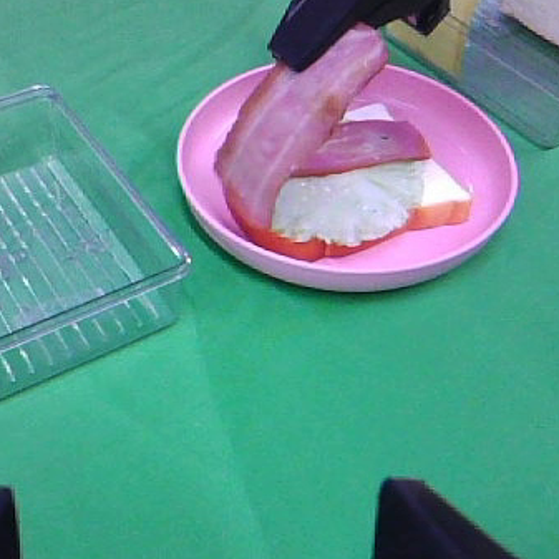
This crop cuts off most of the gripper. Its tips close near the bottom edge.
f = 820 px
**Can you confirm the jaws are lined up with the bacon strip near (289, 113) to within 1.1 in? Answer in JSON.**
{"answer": false}

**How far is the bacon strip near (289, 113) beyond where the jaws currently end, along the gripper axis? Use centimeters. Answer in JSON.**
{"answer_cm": 35.3}

